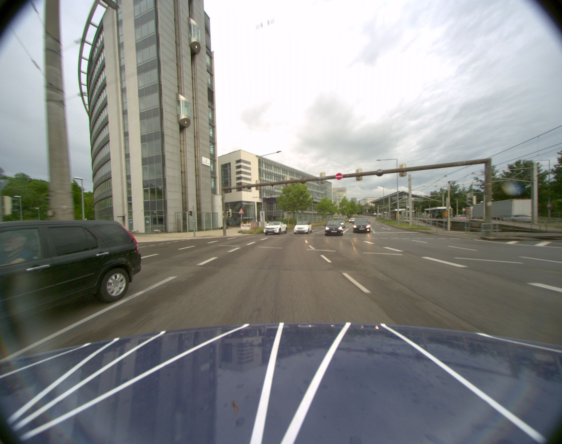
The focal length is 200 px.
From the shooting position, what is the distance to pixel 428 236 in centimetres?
1542

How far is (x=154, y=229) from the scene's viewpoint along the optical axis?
32.4 m

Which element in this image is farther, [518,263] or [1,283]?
[518,263]

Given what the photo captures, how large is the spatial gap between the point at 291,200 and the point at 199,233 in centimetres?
1817

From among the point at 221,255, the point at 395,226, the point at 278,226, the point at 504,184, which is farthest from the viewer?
the point at 504,184

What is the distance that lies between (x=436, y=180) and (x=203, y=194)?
117 feet

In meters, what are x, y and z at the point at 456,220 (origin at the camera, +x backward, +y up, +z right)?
(-37.28, 0.66, 32.99)

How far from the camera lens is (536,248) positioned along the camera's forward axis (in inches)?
358

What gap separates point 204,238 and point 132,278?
51.1 ft

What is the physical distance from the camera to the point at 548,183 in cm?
3476

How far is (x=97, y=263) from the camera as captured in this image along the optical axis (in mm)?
3736

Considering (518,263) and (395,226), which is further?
(395,226)

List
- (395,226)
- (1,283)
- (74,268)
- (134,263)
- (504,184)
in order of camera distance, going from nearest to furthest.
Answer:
(1,283) < (74,268) < (134,263) < (395,226) < (504,184)

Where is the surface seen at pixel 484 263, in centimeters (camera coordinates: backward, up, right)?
(-669, -134, 687)

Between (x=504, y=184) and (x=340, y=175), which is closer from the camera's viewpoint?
(x=340, y=175)

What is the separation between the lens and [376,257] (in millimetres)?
8160

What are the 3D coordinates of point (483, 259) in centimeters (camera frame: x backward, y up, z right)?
(-724, -130, 740)

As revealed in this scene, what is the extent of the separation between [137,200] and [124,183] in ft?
13.8

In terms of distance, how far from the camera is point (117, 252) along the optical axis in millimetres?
4245

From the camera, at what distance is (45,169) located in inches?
253

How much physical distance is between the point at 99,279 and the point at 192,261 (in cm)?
498

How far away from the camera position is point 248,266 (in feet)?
24.4

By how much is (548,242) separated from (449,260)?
30.3ft
